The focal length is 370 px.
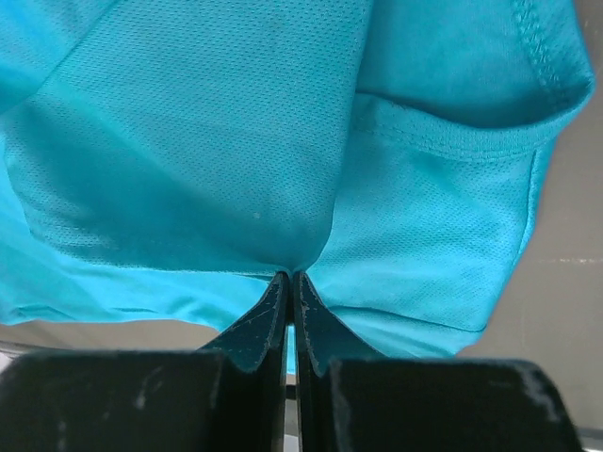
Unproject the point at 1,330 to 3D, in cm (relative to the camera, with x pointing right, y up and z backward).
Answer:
(-48.1, -16.2, -58.5)

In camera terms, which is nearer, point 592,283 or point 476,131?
point 476,131

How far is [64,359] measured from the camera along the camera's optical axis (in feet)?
0.108

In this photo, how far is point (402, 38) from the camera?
11.2cm

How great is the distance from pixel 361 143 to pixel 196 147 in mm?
62

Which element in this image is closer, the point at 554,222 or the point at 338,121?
the point at 338,121

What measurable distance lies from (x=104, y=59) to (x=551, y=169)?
0.159m

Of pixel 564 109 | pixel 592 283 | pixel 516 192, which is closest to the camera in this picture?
pixel 564 109

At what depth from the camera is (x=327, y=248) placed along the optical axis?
0.187 metres

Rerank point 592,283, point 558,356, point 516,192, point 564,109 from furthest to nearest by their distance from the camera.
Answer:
point 558,356
point 592,283
point 516,192
point 564,109

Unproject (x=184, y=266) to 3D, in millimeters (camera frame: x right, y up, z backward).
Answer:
(-52, -17, -164)

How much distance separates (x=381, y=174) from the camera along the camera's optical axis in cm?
15.0

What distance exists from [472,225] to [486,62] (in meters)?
0.066

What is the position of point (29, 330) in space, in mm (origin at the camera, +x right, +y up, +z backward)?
(-398, -149, -534)

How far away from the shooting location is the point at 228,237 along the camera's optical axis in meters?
0.156

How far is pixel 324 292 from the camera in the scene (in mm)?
219

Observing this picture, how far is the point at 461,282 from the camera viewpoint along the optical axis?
180 mm

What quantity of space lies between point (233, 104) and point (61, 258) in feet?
0.791

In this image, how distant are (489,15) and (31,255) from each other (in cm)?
34.7

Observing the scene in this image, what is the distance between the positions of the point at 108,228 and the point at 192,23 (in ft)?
0.312

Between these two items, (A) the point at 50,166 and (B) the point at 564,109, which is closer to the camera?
(B) the point at 564,109

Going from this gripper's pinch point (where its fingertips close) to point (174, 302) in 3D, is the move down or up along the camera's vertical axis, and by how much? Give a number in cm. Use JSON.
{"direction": "down", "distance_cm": 3.7}

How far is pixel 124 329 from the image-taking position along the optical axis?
0.394 m

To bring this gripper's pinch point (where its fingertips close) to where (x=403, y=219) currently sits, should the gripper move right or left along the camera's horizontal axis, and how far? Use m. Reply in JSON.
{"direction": "right", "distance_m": 0.048}

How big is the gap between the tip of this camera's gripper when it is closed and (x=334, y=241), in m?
0.041

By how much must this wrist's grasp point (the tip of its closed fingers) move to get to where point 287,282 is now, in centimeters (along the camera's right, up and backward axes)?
(-0.1, 0.2, 2.0)

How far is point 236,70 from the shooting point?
0.116 m
